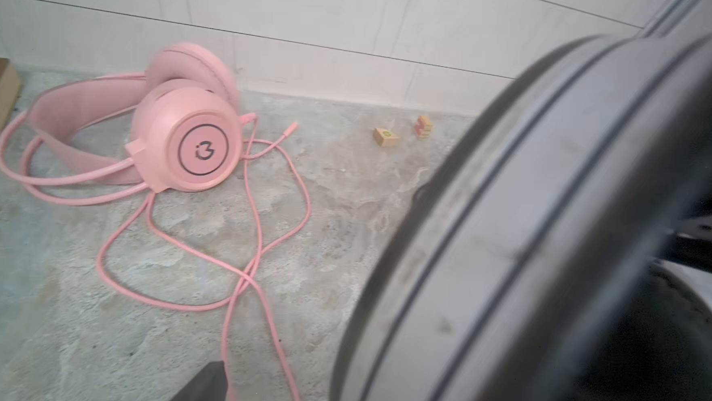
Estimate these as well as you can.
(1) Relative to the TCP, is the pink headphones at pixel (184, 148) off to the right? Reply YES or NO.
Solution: NO
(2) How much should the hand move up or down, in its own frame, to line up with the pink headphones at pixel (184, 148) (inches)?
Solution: The TCP, moving up or down in gripper coordinates to center on the pink headphones at pixel (184, 148), needs to go 1.1in up.
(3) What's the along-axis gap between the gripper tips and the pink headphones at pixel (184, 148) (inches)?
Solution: Along the tool axis, the pink headphones at pixel (184, 148) sits beyond the tool tip by 7.8in.
